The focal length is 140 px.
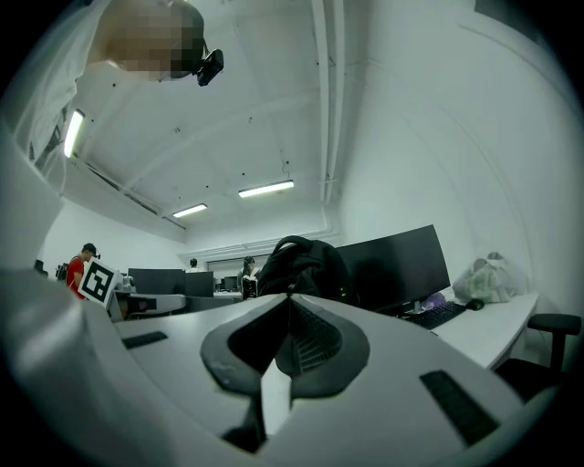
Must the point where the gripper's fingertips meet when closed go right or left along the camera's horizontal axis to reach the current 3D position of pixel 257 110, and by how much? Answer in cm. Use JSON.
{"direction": "left", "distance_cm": 53.1}

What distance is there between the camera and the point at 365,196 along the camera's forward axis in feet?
6.133

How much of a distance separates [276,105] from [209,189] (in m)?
2.592

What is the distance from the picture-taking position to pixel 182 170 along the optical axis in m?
2.456

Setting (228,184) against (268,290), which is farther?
(228,184)

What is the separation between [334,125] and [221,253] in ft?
13.550

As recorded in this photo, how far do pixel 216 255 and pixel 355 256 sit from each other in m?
4.289

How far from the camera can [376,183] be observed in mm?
1485

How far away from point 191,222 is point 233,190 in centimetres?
249.8

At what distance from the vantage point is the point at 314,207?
372.7 centimetres

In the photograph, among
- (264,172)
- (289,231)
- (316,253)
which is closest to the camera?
(316,253)

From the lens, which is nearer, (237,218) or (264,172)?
(264,172)

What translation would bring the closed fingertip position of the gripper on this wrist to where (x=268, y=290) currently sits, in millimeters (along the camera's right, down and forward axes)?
(-77, 156, 351)

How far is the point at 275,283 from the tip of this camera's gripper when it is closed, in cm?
38.3

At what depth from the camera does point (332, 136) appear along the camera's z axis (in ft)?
5.778

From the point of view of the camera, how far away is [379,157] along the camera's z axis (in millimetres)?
1276

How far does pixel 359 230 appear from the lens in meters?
2.354

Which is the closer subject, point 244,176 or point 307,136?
point 307,136

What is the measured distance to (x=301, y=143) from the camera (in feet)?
7.802

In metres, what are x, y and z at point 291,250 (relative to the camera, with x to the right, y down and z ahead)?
(-0.004, 0.066, 0.467)

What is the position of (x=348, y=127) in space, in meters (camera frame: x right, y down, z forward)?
(0.869, -1.633, 1.780)

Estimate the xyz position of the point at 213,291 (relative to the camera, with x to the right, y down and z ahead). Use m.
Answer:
(-0.674, 0.512, 1.018)

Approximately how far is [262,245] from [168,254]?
310.4 cm

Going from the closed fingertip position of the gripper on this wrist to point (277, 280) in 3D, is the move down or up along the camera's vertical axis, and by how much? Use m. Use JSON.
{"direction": "down", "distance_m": 0.121}

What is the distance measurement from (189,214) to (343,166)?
15.565 feet

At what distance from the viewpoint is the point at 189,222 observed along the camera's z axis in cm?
436.0

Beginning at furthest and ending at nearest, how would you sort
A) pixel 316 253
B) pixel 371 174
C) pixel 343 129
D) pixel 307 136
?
pixel 307 136, pixel 343 129, pixel 371 174, pixel 316 253
